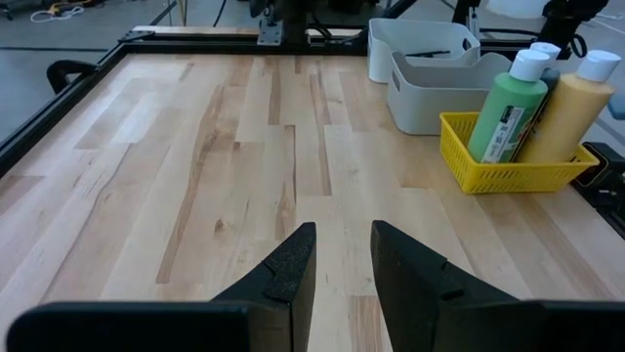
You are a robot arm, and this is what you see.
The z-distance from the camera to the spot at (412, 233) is 34 centimeters.
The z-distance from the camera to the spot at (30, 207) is 35 centimeters.
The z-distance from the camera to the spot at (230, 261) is 31 centimeters.
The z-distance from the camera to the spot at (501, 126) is 33 centimeters.
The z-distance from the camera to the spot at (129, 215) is 35 centimeters.
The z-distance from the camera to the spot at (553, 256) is 33 centimeters.
